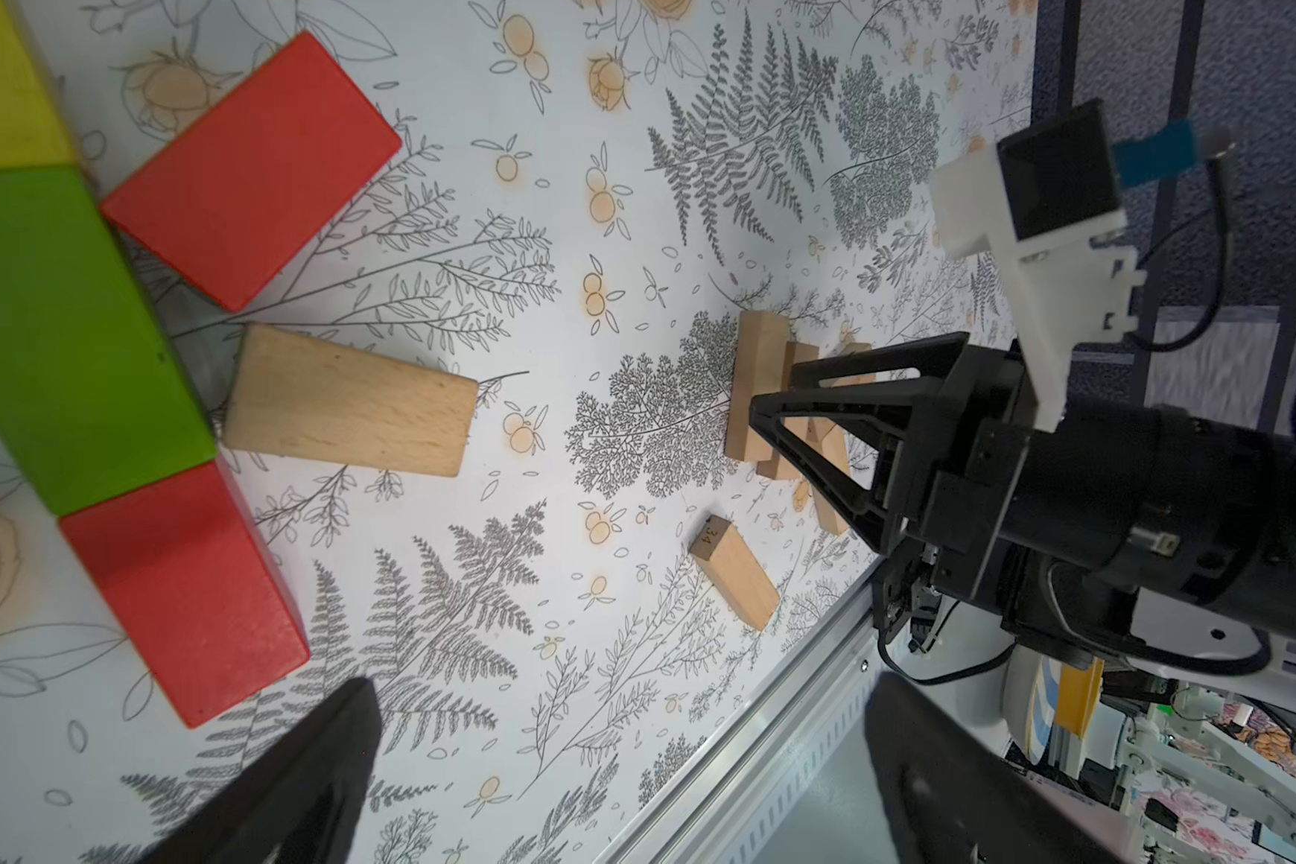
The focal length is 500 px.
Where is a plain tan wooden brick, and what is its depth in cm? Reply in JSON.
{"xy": [322, 400], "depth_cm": 12.9}
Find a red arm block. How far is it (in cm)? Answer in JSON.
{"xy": [232, 198], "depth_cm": 11.3}
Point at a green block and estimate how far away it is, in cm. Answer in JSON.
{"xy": [24, 291], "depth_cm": 9.6}
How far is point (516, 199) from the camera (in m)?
0.183
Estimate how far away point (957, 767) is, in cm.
7.1
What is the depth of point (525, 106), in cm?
18.0
